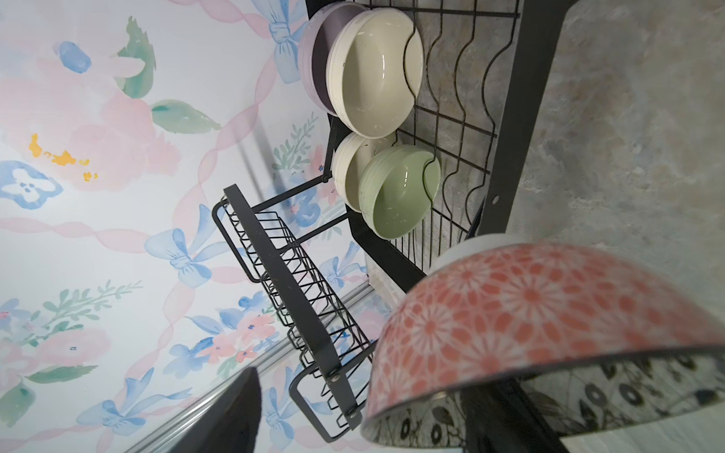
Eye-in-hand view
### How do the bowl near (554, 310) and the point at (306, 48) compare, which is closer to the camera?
the bowl near (554, 310)

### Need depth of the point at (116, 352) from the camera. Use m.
0.564 metres

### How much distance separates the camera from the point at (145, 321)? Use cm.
56.4 centimetres

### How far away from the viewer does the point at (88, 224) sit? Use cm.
43.2 centimetres

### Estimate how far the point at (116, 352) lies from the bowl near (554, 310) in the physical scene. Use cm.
74.0 centimetres

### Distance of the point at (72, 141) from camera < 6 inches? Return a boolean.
false

